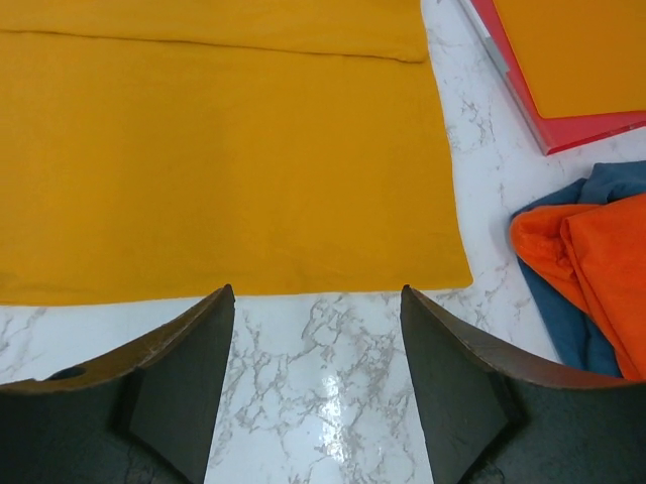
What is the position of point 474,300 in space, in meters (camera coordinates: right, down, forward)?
(0.126, 0.048, 0.322)

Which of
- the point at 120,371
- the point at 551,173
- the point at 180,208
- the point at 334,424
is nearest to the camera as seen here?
the point at 120,371

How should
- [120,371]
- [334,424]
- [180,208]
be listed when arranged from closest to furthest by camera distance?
[120,371] < [334,424] < [180,208]

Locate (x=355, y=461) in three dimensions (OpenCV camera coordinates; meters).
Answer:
(0.025, 0.155, 0.277)

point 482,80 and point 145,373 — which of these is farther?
point 482,80

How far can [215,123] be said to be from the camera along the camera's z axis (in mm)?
334

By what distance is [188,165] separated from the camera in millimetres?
320

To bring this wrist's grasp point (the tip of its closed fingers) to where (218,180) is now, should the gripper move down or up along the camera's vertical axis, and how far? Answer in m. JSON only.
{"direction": "up", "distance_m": 0.071}

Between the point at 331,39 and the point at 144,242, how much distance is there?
252 millimetres

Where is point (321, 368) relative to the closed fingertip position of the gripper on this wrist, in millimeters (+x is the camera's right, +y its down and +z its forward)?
(2, 72, 143)

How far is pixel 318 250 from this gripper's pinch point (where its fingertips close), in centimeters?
16.6

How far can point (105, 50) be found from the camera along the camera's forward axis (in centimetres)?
34.0

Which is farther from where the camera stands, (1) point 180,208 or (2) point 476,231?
(2) point 476,231

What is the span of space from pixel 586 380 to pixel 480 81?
0.387 meters

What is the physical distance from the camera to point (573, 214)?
12.16 inches

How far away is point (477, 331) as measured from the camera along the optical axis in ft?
0.333

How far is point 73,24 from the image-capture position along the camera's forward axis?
0.340m

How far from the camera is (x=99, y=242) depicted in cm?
29.4

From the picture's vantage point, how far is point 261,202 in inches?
12.59

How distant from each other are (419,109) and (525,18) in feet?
0.513

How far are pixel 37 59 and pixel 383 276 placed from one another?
340mm

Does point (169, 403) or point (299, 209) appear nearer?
point (169, 403)

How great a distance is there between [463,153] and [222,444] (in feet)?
1.018

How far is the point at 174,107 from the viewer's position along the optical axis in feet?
1.094

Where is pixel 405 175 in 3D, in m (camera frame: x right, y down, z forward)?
(0.073, -0.058, 0.343)

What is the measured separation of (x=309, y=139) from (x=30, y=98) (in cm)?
23.0

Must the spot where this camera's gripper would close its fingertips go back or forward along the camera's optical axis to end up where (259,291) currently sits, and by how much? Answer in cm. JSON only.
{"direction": "forward", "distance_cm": 15.1}
